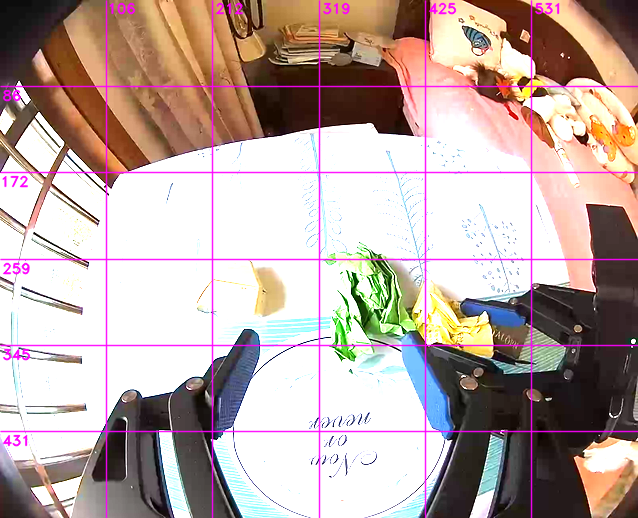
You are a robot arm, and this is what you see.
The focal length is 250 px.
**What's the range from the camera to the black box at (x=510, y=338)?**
0.199 m

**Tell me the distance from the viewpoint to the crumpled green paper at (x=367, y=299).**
0.207 m

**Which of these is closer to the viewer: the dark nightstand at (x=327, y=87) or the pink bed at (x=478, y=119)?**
the pink bed

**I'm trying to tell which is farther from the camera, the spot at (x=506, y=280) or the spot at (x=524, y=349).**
the spot at (x=506, y=280)

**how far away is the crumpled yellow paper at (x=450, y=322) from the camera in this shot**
0.188 m

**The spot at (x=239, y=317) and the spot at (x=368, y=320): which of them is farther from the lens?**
the spot at (x=239, y=317)

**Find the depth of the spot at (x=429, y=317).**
0.201 m

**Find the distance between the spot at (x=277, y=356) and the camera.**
0.231 m

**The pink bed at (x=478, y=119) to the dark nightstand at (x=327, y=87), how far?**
0.607 m

